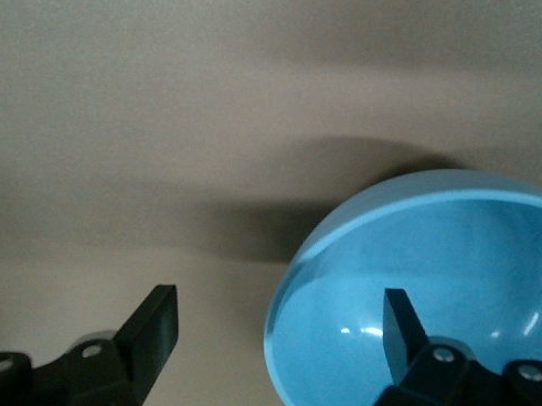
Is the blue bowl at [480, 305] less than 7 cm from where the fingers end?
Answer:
No.
